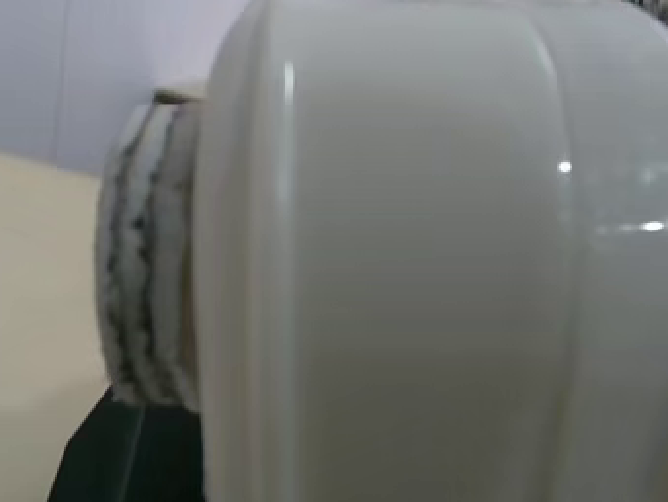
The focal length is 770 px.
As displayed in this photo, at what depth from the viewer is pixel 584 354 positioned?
0.062 meters

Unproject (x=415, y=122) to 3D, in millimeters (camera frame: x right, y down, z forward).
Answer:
(7, -11, 64)

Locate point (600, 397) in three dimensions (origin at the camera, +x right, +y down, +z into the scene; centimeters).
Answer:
(2.1, 1.2, 6.3)

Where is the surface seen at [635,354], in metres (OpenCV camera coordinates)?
(0.024, 0.008, 0.063)

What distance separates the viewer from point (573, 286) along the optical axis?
6.2cm

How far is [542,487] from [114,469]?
36mm

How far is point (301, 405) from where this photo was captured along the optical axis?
0.060m

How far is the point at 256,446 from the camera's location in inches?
2.41

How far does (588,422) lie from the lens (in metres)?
0.064

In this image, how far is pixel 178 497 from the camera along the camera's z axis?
0.067 m

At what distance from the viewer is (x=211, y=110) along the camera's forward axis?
66 millimetres

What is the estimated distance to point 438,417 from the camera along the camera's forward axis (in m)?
0.064

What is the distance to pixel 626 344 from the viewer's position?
6.3 centimetres

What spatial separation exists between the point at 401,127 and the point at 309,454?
27 mm
